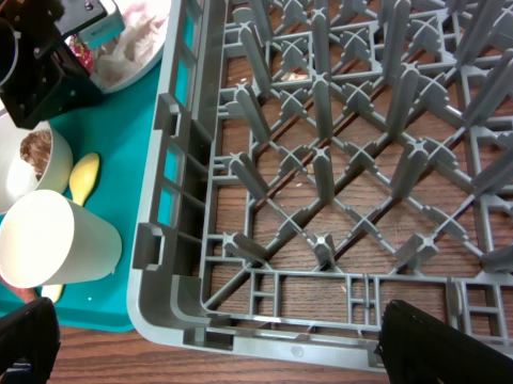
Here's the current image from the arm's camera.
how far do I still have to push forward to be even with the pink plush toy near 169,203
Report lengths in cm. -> I don't see the pink plush toy anywhere in the frame.
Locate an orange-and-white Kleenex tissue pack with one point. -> I can't answer that: there isn't an orange-and-white Kleenex tissue pack in the photo.
